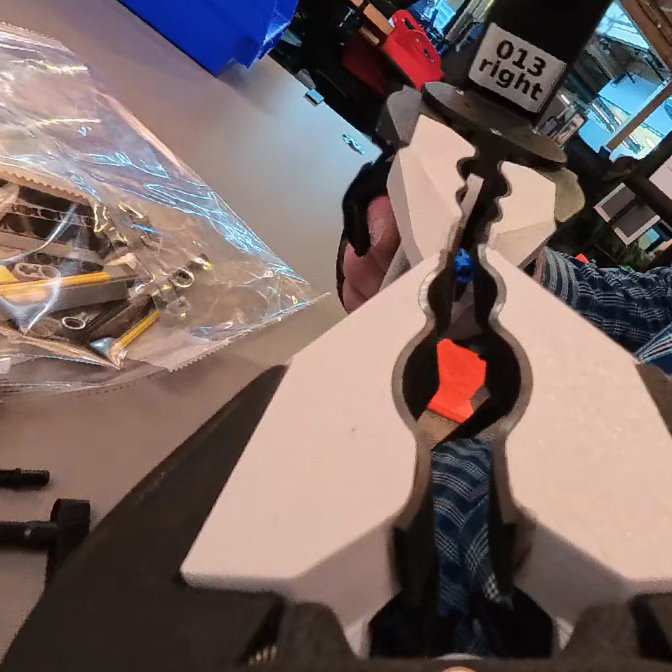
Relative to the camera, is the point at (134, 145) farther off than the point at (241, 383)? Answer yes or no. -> yes
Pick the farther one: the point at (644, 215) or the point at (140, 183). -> the point at (644, 215)
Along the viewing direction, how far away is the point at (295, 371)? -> around 3.8 inches
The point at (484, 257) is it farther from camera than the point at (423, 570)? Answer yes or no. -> yes
